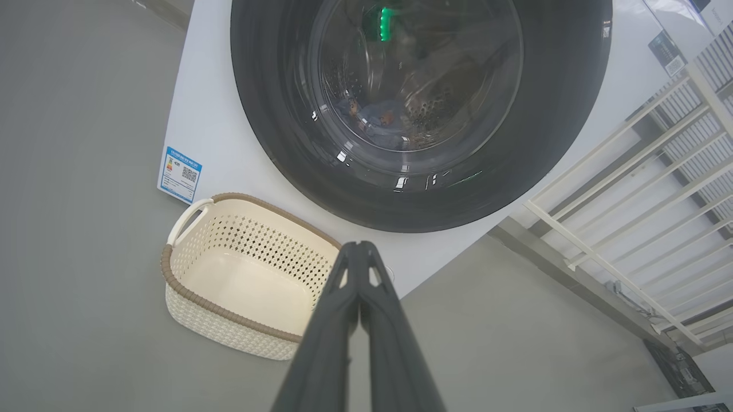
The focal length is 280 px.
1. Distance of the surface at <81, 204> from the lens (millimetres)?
463 millimetres.
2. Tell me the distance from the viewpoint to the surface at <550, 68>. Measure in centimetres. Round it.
35 centimetres.
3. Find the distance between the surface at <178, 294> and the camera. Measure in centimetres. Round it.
35 centimetres.
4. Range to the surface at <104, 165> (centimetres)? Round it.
54 centimetres.
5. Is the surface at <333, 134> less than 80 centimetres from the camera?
Yes.
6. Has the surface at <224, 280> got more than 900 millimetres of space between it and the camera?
No.
